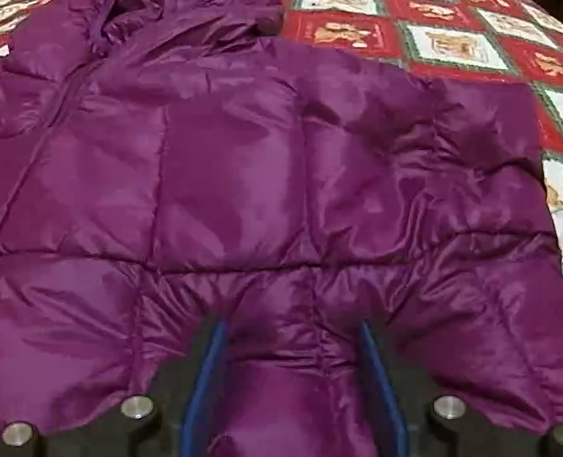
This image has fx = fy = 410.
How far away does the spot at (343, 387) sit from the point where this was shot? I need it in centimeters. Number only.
10.2
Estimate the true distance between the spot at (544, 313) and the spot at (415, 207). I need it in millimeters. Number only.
57
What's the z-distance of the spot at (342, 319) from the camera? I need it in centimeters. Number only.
11.5
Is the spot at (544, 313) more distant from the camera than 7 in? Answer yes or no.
No
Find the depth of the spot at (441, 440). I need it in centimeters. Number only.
6.7
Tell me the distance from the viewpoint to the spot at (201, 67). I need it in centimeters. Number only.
21.0
